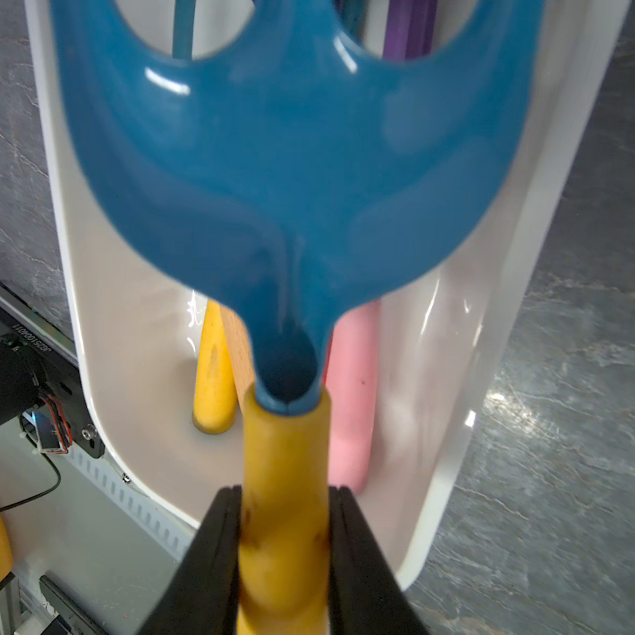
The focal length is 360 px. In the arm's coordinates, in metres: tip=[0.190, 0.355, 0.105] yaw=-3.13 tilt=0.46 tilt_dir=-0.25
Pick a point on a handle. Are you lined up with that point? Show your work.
Handle: pixel (284, 495)
Spot straight below the gripper: (347, 388)
Gap right in the image ≈ 0.008 m, after correcting for the viewing angle (in raw pixels, the point is left of the landing spot)
Gap up in the image ≈ 0.026 m, after correcting for the viewing angle (in raw pixels, the point is below the landing spot)
Image right, in the arm's axes = (cos(yaw), sin(yaw)) = (cos(-3.13), sin(-3.13)) = (-1.000, -0.012)
Image up, in the arm's axes = (-sin(yaw), cos(yaw)) = (0.012, -1.000)
Move = gap right × image right + gap up × image up = 0.008 × (-1.000, -0.012) + 0.026 × (0.012, -1.000) = (-0.008, -0.026) m
Goal = tip + move = (0.190, 0.355) + (-0.008, -0.026) = (0.182, 0.329) m
Length of the move = √((-0.008)² + (-0.026)²) = 0.027 m
Lined up (within 0.02 m)? 0.027 ≥ 0.02, so no
